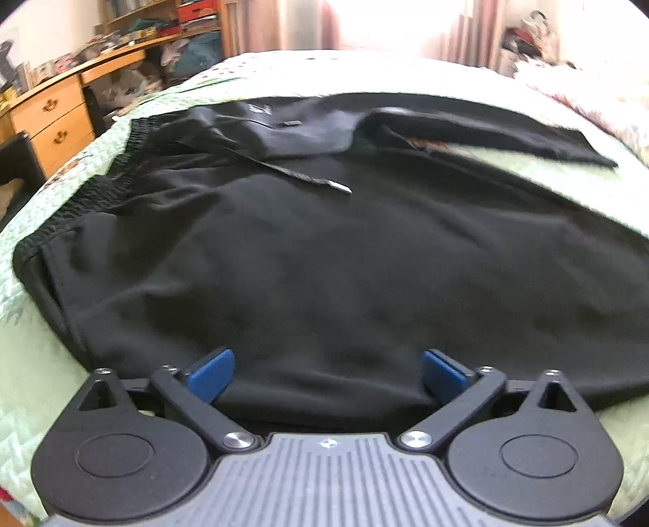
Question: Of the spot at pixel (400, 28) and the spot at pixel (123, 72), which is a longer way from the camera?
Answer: The spot at pixel (400, 28)

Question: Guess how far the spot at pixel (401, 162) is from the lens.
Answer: About 274 mm

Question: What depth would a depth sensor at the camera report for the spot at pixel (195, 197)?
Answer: About 230 mm

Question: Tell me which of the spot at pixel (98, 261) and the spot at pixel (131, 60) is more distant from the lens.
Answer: The spot at pixel (131, 60)

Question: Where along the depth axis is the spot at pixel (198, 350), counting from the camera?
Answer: About 154 mm

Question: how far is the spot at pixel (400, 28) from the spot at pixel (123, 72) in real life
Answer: About 2031 mm

